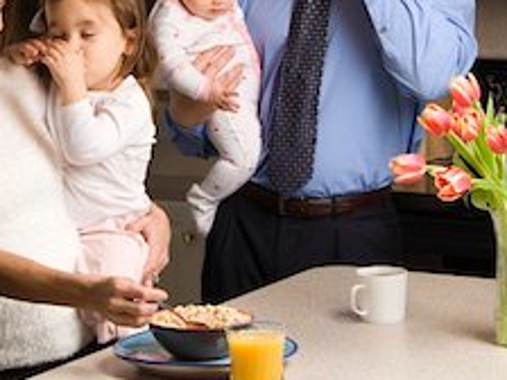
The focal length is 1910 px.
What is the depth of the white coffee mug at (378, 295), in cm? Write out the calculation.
Edges: (378, 266), (378, 324)
Physical span ~ 9.1 cm
Span in the image = 324 - 266 = 58 px
Distance from the camera = focal length * physical span / span in the image = 1910 * 9.1 / 58 = 299.7 cm
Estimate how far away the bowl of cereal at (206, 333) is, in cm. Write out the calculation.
Edges: (150, 325), (250, 325)
Physical span ~ 13.7 cm
Span in the image = 250 - 150 = 100 px
Distance from the camera = focal length * physical span / span in the image = 1910 * 13.7 / 100 = 261.7 cm
